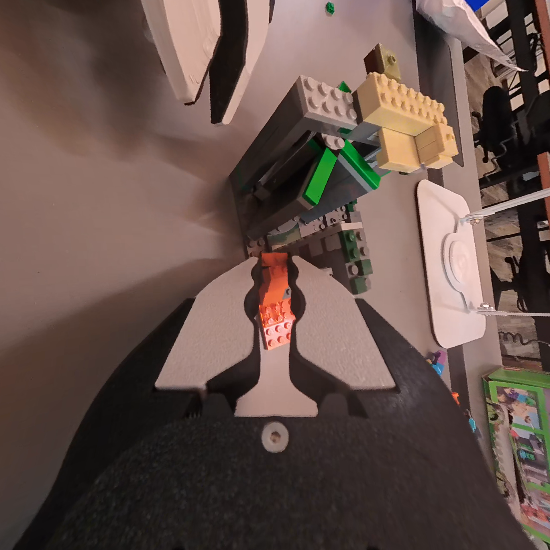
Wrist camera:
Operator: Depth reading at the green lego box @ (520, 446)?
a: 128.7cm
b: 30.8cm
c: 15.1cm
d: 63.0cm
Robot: b
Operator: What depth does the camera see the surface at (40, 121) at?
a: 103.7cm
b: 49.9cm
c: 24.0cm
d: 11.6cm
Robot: d
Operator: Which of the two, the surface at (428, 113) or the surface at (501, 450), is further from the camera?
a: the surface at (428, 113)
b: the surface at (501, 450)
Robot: b
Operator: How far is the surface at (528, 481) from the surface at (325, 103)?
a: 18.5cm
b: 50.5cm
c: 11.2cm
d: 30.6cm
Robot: b
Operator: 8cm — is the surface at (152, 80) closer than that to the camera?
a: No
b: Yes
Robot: a
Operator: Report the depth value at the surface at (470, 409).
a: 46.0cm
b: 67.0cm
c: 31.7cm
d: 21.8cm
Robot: c
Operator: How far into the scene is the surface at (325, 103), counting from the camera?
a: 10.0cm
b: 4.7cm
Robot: a
